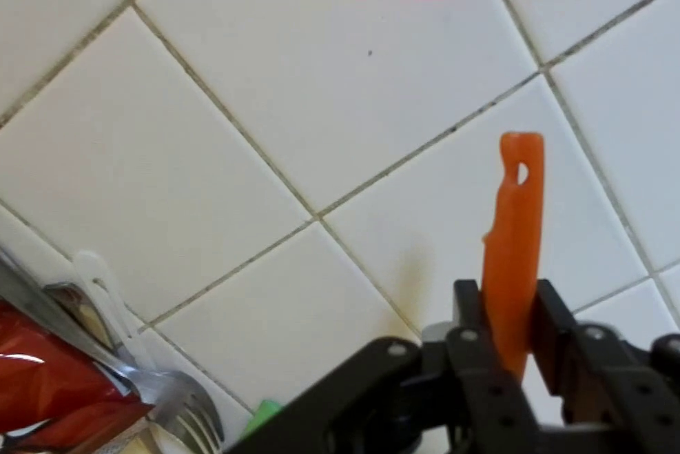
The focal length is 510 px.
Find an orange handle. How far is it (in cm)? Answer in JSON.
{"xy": [512, 237], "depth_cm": 15.3}
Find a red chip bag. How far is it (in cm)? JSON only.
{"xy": [56, 416], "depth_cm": 24.3}
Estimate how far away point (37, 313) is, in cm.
24.0
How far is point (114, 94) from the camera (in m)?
0.200
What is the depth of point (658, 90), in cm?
19.2
